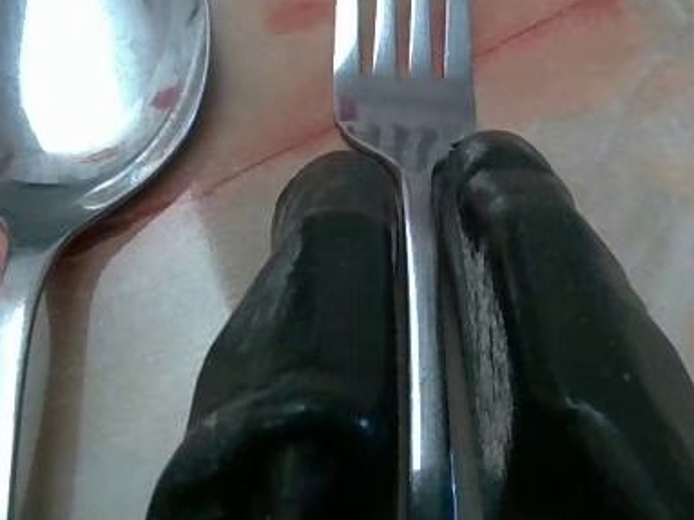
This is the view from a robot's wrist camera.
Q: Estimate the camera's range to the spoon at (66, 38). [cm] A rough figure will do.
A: 11 cm.
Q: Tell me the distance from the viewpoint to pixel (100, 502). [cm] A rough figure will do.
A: 9 cm.
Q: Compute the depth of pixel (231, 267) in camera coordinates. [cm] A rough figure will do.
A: 11 cm.
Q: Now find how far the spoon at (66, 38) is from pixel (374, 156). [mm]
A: 50 mm.
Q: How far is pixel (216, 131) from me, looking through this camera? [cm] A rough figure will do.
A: 12 cm.
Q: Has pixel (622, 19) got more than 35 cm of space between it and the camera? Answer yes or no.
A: No.
